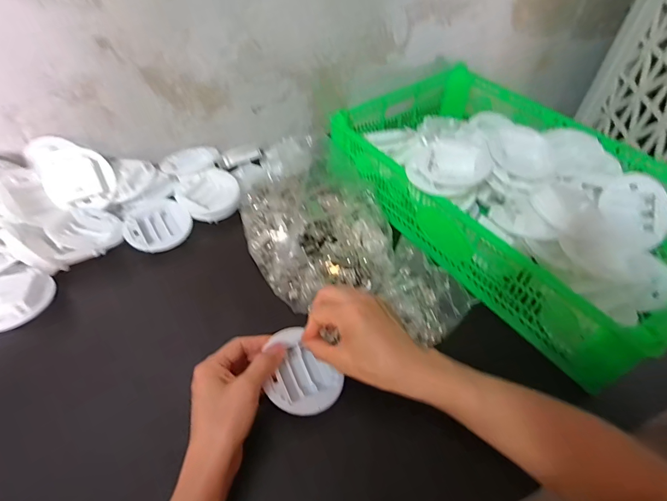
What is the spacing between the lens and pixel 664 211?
44.0 centimetres

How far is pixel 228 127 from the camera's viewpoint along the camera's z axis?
24.25 inches

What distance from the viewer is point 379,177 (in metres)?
0.549

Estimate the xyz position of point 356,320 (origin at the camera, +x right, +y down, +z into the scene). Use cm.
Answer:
(2.1, 6.4, 35.0)

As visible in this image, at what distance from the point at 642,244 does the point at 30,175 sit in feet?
2.580

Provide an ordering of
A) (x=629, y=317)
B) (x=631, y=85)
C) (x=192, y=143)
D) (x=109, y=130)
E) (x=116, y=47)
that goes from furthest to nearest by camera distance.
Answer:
(x=631, y=85), (x=192, y=143), (x=109, y=130), (x=116, y=47), (x=629, y=317)

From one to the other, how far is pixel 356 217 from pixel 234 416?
312 mm

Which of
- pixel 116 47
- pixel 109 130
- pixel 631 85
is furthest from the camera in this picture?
pixel 631 85

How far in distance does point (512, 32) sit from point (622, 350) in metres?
0.618

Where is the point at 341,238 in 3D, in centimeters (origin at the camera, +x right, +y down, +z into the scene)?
(1.1, -1.6, 53.6)

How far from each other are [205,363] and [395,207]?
33.1cm

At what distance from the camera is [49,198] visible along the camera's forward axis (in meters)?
0.526

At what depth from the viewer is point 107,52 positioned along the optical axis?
48.7 centimetres

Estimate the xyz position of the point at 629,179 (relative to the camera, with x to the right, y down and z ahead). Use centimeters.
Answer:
(34.6, -8.3, 44.8)

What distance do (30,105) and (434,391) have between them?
23.42 inches

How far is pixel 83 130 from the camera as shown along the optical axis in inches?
21.22

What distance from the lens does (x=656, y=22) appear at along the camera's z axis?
2.113 ft

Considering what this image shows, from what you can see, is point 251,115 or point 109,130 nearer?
point 109,130

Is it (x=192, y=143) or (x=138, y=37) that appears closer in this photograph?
(x=138, y=37)

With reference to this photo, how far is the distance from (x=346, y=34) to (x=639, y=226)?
0.480m

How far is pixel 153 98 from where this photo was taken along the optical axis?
54.9 centimetres

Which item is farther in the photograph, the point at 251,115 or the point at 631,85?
the point at 631,85

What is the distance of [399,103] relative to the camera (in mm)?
633
